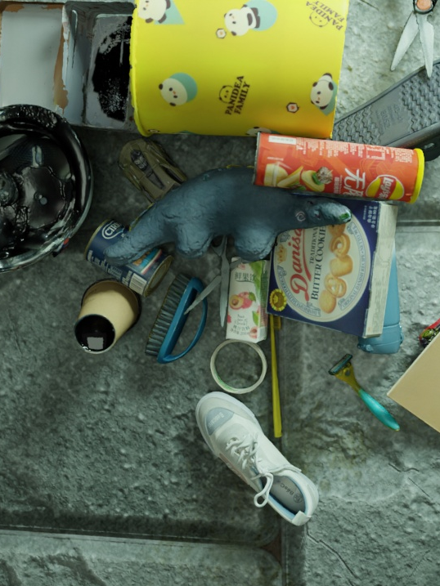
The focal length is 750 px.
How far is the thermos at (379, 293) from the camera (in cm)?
106.8
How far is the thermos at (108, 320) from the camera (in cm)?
111.2
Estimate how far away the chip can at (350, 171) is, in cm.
97.1
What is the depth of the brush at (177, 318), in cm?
113.0
